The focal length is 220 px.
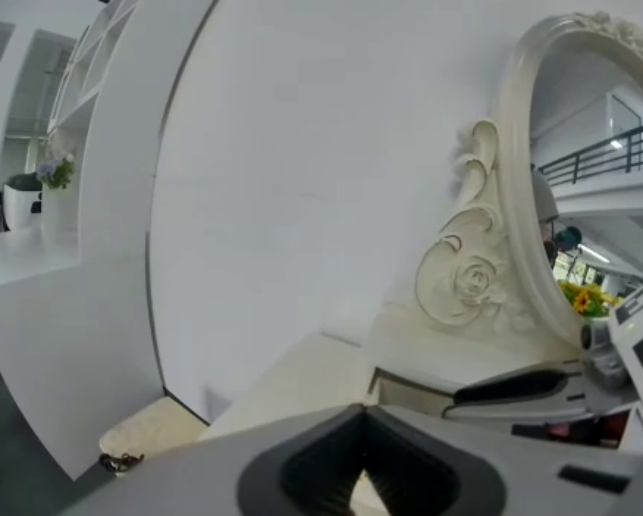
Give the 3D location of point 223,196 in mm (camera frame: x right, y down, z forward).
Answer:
(-241, -154, 545)

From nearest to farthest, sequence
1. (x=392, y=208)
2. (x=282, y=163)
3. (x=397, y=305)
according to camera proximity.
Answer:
(x=397, y=305) → (x=392, y=208) → (x=282, y=163)

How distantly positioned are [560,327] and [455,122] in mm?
368

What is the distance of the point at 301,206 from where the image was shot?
45.4 centimetres

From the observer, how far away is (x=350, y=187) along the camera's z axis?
1.332ft

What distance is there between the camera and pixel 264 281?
508 millimetres

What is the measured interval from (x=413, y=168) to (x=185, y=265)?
0.643m

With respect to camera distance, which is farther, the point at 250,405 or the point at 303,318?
the point at 303,318

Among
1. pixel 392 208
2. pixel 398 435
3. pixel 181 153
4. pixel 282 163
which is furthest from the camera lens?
pixel 181 153

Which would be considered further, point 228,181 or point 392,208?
point 228,181

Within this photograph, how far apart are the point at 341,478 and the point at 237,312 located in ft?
1.775

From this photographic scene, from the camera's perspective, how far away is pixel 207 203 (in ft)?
1.880

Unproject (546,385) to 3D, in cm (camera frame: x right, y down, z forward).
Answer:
(16.5, 9.1, 9.3)

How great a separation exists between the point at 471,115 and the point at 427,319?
13.35 inches

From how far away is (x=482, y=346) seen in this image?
26.6cm

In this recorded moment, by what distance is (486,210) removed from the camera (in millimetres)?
251

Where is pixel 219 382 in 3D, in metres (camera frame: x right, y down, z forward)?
(-0.344, 0.383, 0.632)

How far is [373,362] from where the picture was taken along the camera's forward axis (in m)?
0.207

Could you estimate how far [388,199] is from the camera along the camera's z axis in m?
0.373

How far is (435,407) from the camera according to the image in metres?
0.190

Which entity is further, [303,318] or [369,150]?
[303,318]

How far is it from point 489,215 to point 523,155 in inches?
4.02

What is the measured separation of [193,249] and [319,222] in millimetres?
399
